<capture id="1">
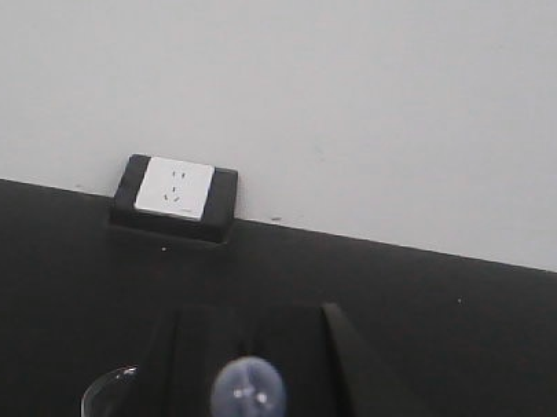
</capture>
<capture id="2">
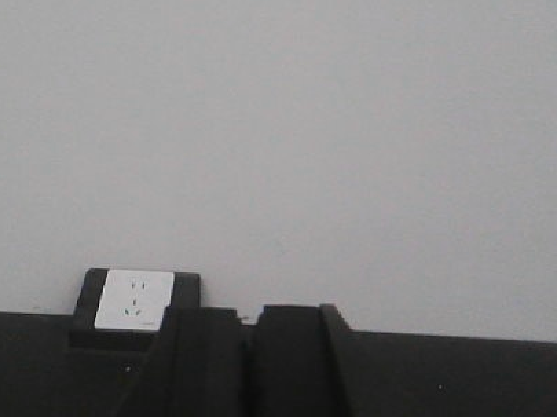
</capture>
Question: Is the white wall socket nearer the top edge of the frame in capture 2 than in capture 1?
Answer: no

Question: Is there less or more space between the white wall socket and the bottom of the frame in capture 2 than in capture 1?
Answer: less

